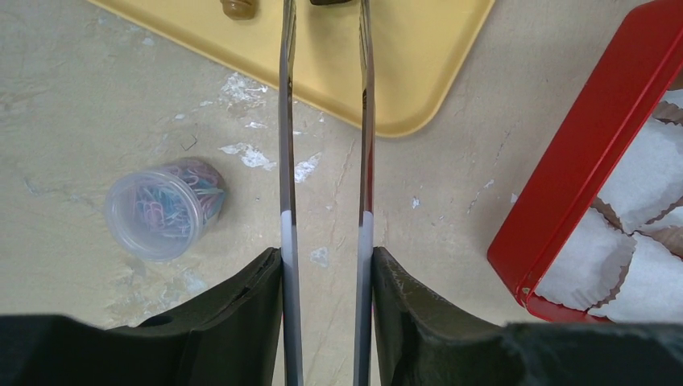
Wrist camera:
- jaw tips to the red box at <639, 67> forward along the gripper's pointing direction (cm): 10
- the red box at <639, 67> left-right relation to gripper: right
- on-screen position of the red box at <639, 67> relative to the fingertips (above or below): above
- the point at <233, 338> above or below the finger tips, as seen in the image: below
